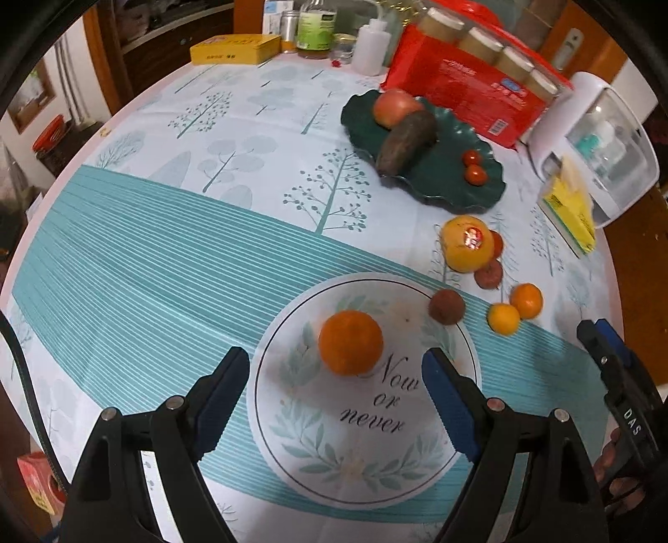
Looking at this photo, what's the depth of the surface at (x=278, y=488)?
The camera is 14.7 cm from the surface at (x=278, y=488).

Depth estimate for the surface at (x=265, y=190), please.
Close to 23.9 cm.

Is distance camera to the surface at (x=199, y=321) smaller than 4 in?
No

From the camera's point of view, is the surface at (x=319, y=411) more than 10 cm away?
Yes

